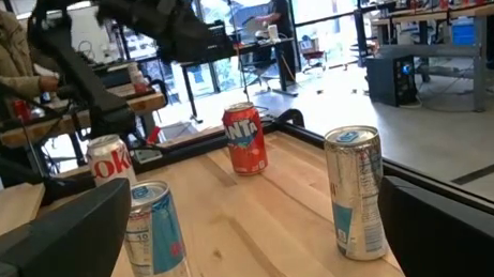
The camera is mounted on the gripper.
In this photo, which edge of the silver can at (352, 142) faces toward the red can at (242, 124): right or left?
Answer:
Left.
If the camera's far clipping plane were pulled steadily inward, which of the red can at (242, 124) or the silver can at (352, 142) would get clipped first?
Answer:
The red can.
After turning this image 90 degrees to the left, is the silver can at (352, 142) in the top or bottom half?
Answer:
Top.
